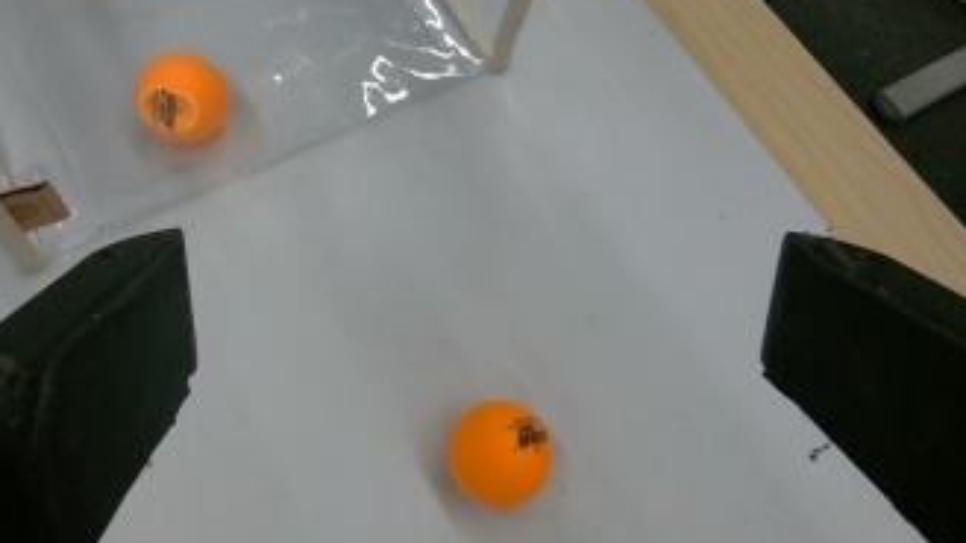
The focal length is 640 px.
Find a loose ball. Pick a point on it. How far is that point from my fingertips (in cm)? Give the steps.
Where the fingertips would meet: pixel (475, 256), depth ≈ 11.2 cm
Loose ball: pixel (500, 450), depth ≈ 23.4 cm
Forward = object depth − fingertip depth = 23.4 − 11.2 = 12.2 cm
Right of the fingertips ≈ 1.9 cm
Down from the fingertips ≈ 7.8 cm
Total distance = √(forward² + right² + down²) = √(12.2² + 1.9² + 7.8²) = 14.6 cm
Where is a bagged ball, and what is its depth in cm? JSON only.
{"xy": [183, 101], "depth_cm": 27.5}
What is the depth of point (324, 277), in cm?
28.6
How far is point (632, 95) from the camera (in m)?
0.347
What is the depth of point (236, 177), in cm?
29.9
